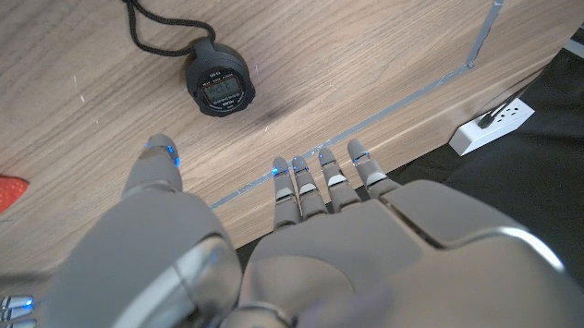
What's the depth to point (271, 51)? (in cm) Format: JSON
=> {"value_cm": 20.2}
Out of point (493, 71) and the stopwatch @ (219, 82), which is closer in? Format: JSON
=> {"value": "stopwatch @ (219, 82)"}
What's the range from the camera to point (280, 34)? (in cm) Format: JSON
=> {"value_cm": 19.3}
